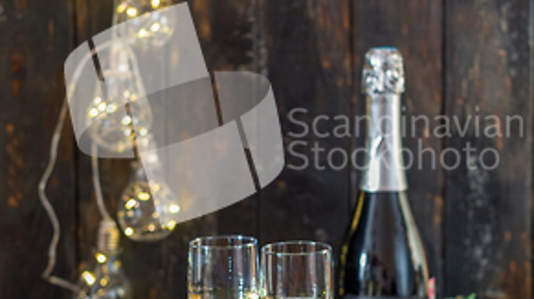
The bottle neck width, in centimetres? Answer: 3.2 cm.
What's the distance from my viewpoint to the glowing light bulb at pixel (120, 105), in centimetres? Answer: 119.4 cm.
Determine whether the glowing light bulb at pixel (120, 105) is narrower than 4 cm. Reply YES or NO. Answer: NO.
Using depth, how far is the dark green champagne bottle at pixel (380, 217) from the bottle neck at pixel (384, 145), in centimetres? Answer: 7.2 cm.
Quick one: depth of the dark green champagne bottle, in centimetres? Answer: 119.8 cm.
